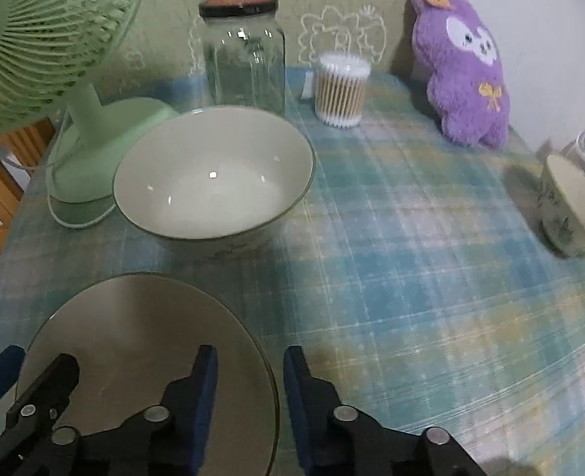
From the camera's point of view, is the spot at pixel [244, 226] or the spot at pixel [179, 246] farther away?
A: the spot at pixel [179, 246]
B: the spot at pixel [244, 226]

B

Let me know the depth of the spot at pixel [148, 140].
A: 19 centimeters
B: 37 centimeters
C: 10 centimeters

A

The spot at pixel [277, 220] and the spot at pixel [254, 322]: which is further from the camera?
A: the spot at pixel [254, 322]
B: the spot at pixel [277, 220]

A

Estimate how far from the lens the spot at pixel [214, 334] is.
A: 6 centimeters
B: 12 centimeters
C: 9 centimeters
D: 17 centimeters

B

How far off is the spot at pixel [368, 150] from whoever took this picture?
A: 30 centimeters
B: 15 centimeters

A

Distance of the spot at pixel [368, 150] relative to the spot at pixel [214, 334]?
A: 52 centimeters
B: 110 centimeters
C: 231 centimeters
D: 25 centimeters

D

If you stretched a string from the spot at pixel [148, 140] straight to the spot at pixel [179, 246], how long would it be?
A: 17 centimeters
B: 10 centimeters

B

